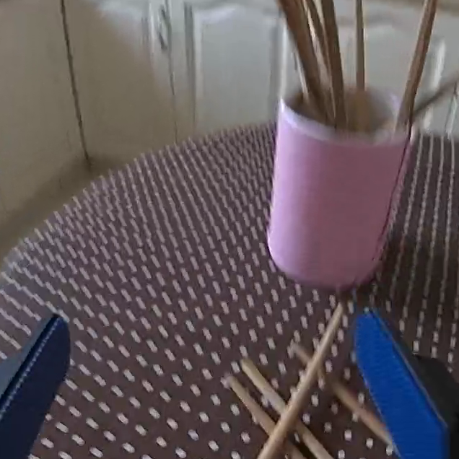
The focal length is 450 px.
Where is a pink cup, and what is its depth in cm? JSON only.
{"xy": [330, 202], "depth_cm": 24.2}
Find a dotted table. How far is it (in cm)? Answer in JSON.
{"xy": [136, 267], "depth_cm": 29.8}
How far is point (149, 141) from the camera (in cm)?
151.1
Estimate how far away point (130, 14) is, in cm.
124.8
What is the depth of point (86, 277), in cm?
29.1
